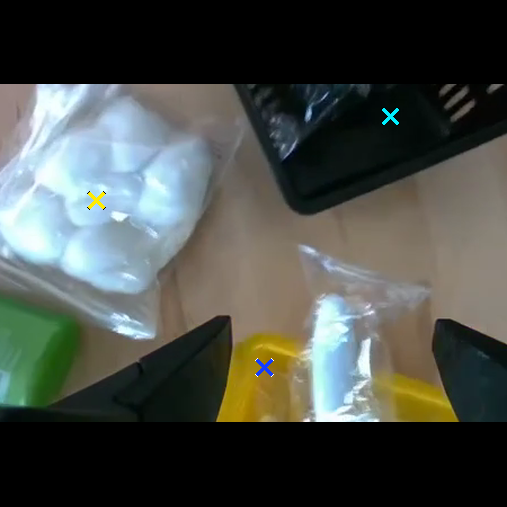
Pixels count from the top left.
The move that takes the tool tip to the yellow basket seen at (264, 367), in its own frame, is 2.5 centimetres to the left, 3.2 centimetres down and 3.4 centimetres forward.
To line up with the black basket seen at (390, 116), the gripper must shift right.
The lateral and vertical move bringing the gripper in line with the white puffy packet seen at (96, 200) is 8.7 centimetres to the left and 3.6 centimetres up.
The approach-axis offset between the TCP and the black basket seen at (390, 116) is 7.9 centimetres.
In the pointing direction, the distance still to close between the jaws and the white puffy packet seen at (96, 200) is 4.1 centimetres.
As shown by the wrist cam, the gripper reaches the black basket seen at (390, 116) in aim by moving up.
